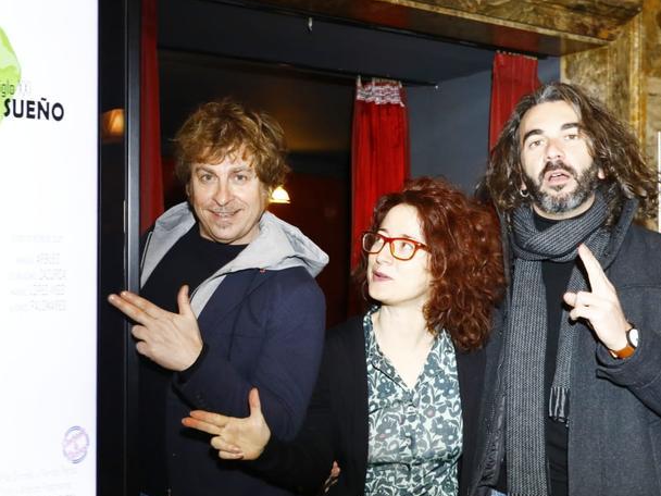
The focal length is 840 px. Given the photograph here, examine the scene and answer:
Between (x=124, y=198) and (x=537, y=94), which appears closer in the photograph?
(x=124, y=198)

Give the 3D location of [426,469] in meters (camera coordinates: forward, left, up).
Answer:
(1.93, -0.21, -0.50)

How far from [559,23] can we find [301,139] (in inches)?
160

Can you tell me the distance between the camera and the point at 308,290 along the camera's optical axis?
6.00ft

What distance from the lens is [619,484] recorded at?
5.88 feet

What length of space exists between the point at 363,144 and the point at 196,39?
1.54m

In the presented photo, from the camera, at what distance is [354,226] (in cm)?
569

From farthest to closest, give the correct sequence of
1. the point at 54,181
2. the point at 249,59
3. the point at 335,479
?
the point at 249,59, the point at 335,479, the point at 54,181

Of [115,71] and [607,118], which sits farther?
[607,118]

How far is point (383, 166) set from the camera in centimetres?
593

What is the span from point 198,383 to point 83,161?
0.49 m

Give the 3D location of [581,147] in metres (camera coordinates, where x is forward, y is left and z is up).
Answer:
(1.96, -0.55, 0.22)

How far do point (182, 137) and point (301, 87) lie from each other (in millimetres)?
4410

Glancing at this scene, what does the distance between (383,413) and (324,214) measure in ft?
20.0

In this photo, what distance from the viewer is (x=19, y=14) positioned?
1.29 metres

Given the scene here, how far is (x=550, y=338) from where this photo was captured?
194cm

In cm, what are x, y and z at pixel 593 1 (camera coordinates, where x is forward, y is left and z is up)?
(361, -105, 100)

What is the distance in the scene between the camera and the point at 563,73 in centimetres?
411

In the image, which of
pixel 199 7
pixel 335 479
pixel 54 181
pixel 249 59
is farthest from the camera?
pixel 249 59

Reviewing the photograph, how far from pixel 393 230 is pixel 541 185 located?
338 mm

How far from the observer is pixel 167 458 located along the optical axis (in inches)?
70.6

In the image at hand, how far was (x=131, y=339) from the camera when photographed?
1392 mm

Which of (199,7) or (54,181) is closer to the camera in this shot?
(54,181)
